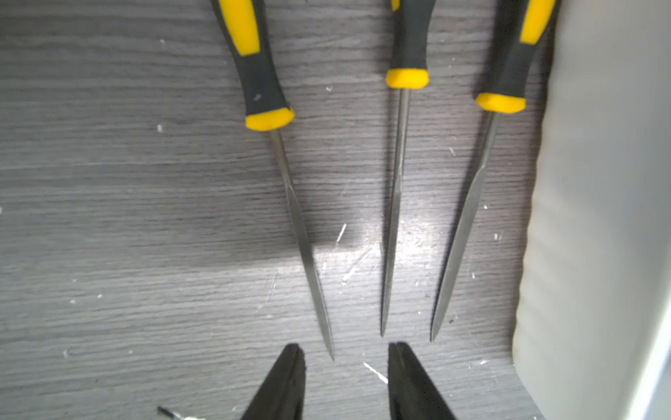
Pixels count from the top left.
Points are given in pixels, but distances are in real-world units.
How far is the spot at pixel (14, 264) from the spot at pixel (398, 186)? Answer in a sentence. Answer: A string stretched from the spot at pixel (14, 264) to the spot at pixel (398, 186) would measure 156 millimetres.
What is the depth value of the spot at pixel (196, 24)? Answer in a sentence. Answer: Measured from the camera, the spot at pixel (196, 24) is 92 millimetres away.
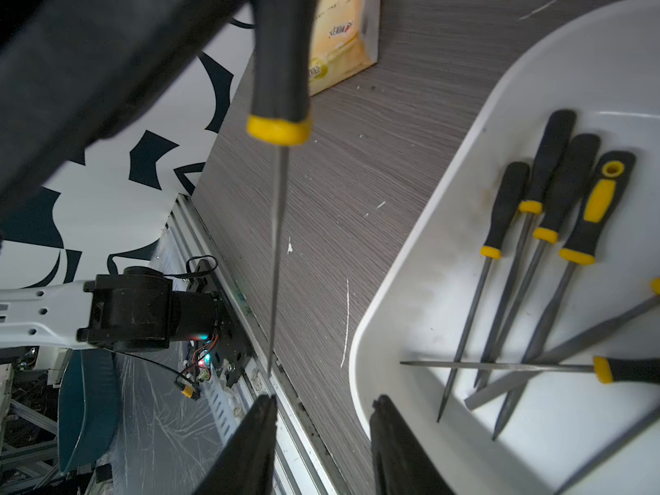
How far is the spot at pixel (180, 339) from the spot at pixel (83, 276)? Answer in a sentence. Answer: A string stretched from the spot at pixel (180, 339) to the spot at pixel (83, 276) would measure 388 millimetres.
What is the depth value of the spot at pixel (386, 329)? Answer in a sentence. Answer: Measured from the camera, the spot at pixel (386, 329) is 194 millimetres away.
